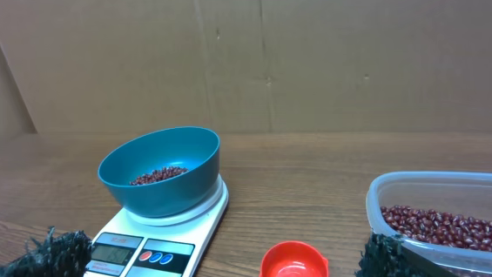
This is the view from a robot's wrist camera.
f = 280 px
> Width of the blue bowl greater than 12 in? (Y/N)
N
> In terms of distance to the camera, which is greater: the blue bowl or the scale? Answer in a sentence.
The more distant is the blue bowl.
